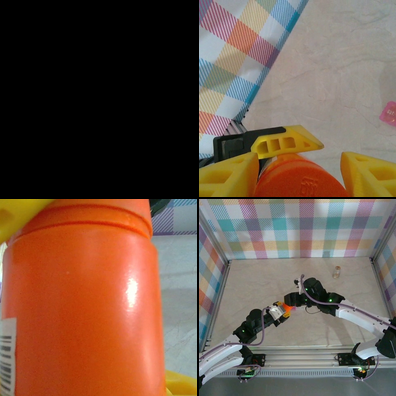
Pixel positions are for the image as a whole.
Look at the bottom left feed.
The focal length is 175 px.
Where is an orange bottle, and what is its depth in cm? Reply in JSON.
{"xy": [82, 323], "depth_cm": 4.5}
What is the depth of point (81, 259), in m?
0.046
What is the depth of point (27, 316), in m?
0.048
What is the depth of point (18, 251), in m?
0.050
